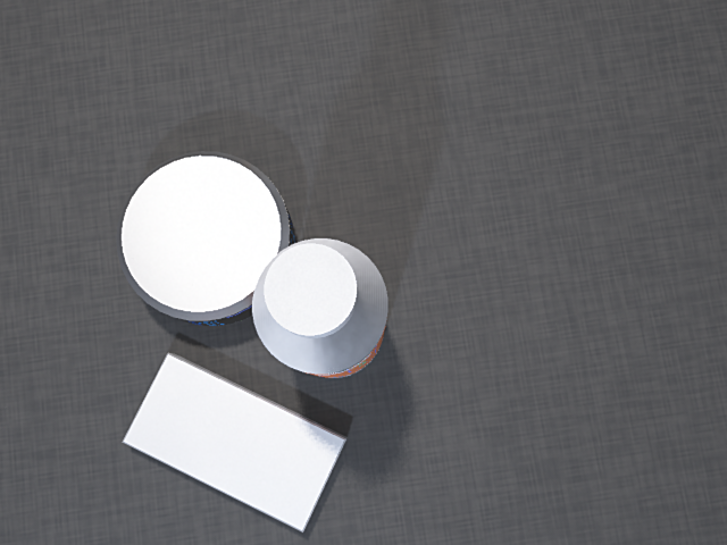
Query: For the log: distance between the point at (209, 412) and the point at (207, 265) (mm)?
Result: 73
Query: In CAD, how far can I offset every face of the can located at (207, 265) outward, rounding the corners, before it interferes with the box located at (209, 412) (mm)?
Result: 17
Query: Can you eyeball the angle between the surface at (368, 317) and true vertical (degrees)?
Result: 24
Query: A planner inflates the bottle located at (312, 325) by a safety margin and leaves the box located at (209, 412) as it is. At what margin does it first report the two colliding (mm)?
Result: 21
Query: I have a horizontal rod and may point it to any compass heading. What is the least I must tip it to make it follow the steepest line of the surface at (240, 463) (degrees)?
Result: 0
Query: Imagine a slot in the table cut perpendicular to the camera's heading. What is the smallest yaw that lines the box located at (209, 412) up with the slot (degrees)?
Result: 25
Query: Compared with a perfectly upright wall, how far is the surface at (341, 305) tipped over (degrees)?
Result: 90
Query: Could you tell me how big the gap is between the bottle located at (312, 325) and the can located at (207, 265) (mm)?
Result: 7
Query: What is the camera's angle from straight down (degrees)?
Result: 9
